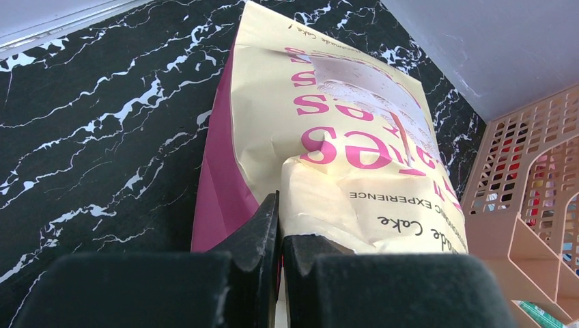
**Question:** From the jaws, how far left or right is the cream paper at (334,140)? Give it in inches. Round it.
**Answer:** 1 to the right

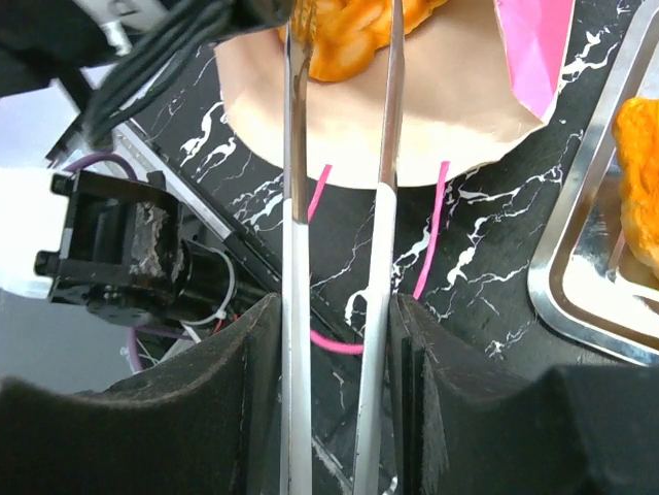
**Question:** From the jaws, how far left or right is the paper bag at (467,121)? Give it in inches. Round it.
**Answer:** 3 to the right

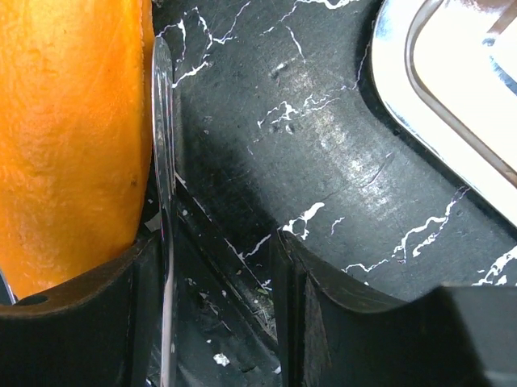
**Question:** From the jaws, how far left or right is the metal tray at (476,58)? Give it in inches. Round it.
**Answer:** 4 to the right

